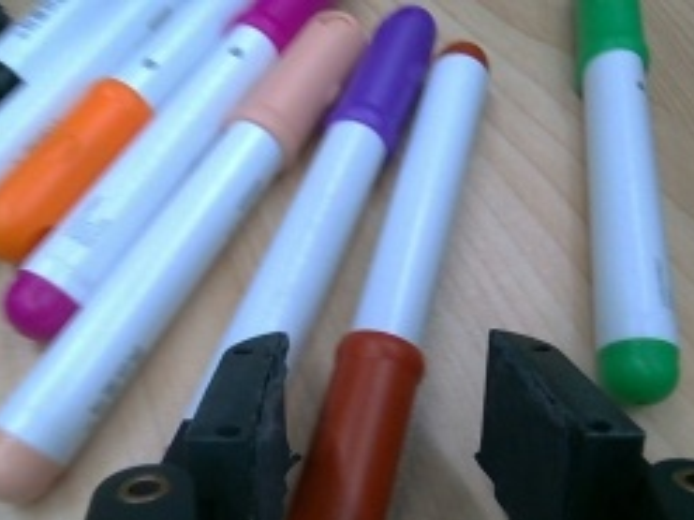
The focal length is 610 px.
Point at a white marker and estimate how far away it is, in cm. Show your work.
Position in the image: (66, 394)
Opposite edges: (144, 235), (197, 277)
Size in the image = sqrt((197 - 144)^2 + (277 - 235)^2) = 68 px
True size ≈ 1.3 cm
Distance = focal length * true size / size in the image = 610 * 1.3 / 68 = 11.7 cm
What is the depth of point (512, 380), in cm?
8.3
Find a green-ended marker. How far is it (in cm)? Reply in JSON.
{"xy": [633, 268], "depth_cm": 12.2}
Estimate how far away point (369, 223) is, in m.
0.142
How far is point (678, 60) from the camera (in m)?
0.171
